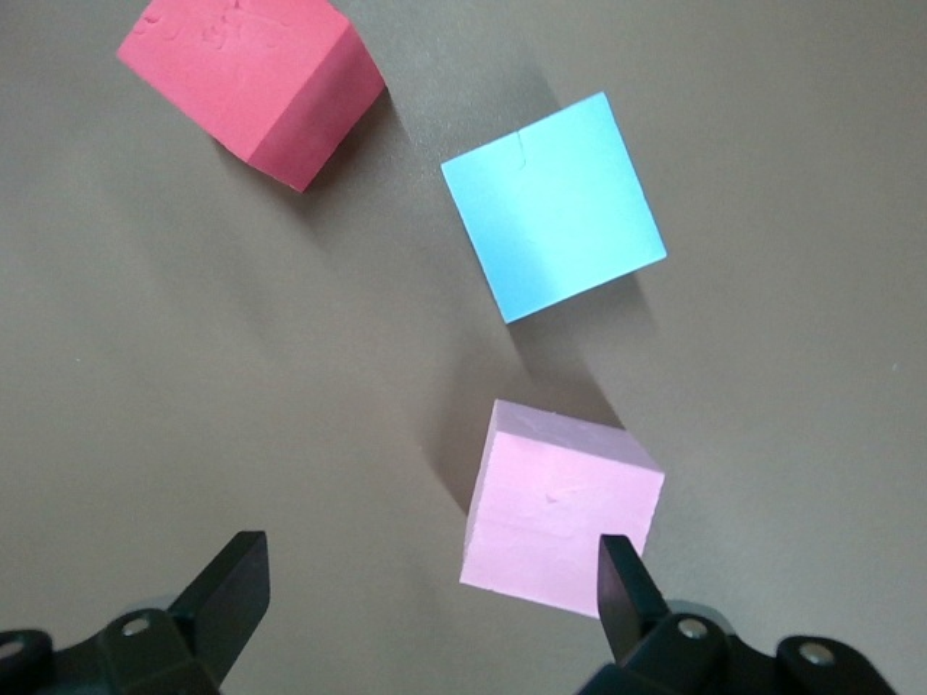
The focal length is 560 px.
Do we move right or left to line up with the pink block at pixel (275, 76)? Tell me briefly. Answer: Left, that's it.
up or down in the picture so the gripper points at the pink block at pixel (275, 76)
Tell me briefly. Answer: It's up.
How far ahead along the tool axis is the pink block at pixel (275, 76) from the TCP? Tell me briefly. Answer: Around 4.3cm forward.
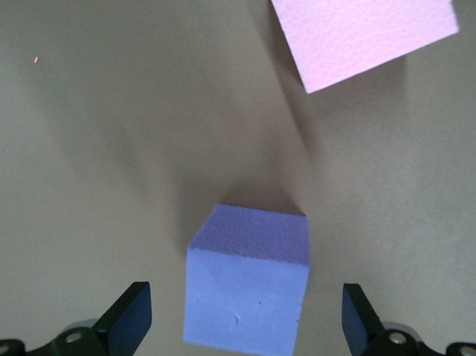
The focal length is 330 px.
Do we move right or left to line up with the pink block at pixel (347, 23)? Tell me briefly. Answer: Right, that's it.
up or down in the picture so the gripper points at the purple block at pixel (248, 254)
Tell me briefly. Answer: It's up.
